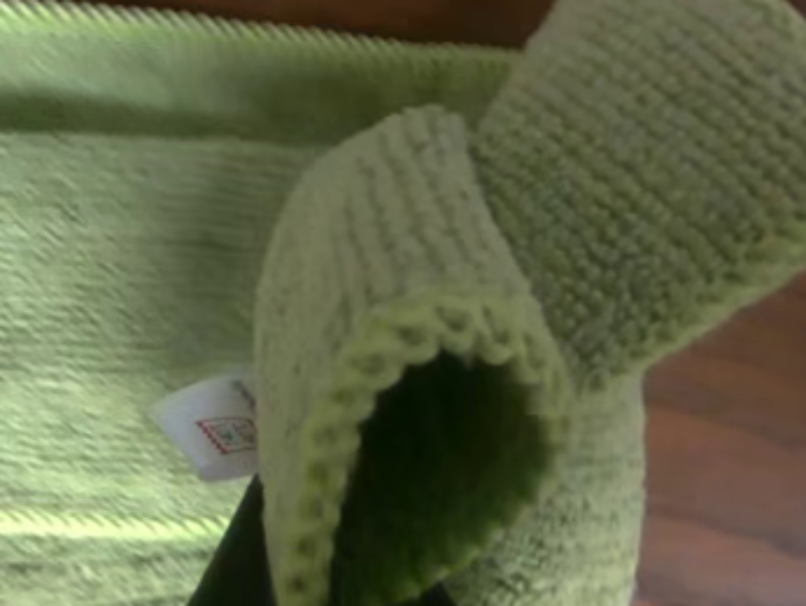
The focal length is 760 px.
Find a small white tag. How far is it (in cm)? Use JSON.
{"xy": [208, 413], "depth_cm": 14.9}
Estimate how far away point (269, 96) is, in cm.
14.8
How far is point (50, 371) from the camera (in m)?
0.145
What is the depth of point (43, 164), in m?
0.141
